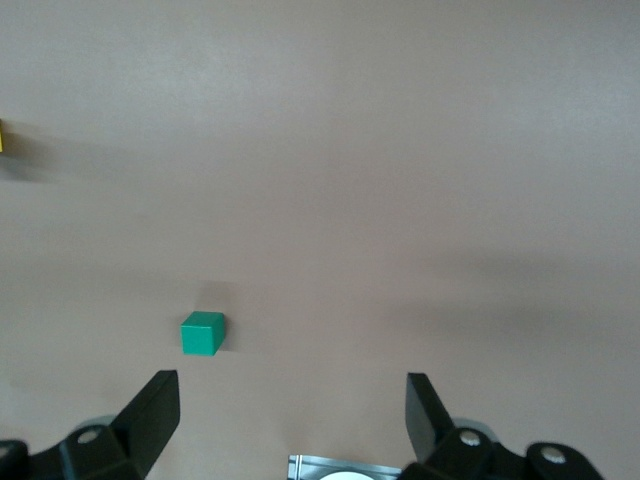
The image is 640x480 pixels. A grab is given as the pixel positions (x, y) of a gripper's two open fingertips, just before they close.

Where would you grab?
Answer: [[178, 326], [231, 328]]

